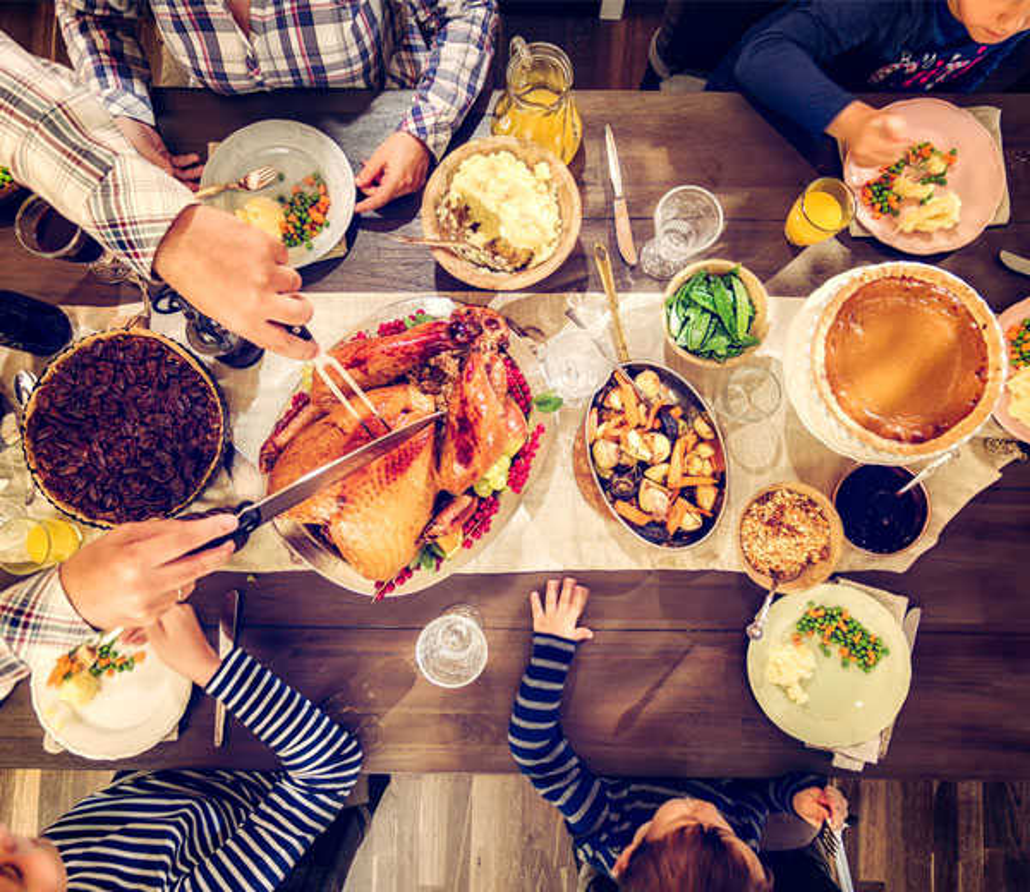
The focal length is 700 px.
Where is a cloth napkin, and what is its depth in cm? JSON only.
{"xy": [994, 131], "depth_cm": 111.8}
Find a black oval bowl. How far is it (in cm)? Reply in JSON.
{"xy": [687, 402], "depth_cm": 104.8}
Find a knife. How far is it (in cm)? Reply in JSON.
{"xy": [313, 484], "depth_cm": 91.1}
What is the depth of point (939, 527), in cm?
109.0
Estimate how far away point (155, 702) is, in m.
1.057
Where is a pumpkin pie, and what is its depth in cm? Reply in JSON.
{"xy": [908, 359], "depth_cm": 90.3}
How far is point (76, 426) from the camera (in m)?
0.963
